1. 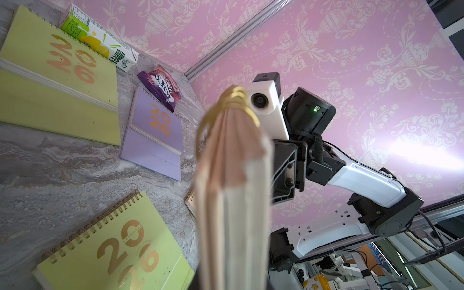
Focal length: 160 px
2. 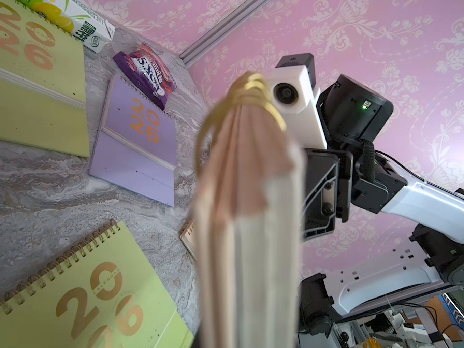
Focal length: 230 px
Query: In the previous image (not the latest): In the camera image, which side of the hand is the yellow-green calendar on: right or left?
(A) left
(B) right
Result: A
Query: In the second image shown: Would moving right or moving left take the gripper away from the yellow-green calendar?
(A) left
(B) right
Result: B
